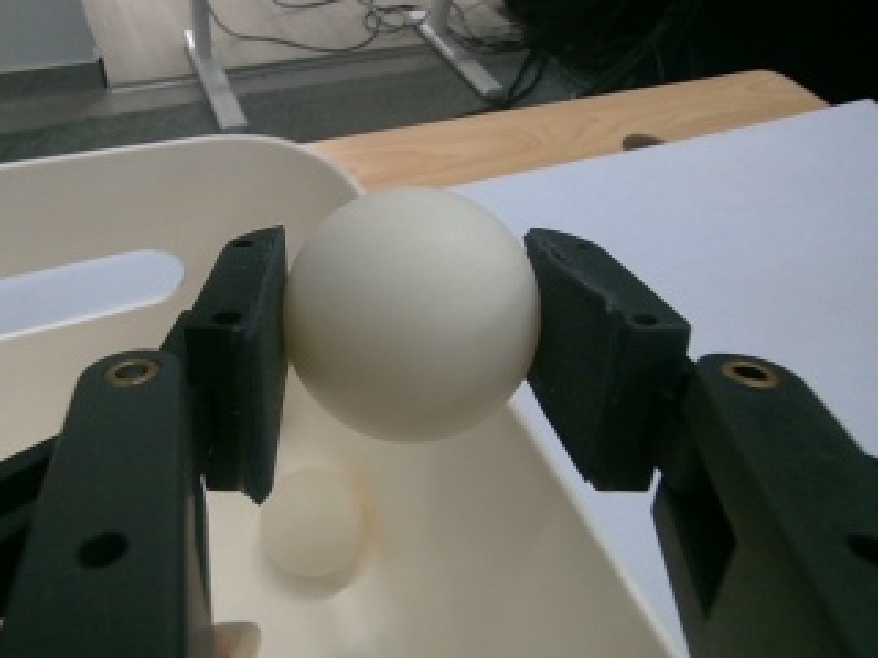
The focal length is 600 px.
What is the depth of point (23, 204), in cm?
16.3
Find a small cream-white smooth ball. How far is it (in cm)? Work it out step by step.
Pixel: (314, 527)
Endpoints: (312, 470), (312, 577)
Size in the image = 577 - 470 = 107 px
Physical size ≈ 4.4 cm
Distance from the camera = focal length × physical size / size in the image = 600 × 4.4 / 107 = 24.7 cm
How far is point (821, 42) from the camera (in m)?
1.222
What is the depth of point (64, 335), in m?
0.202
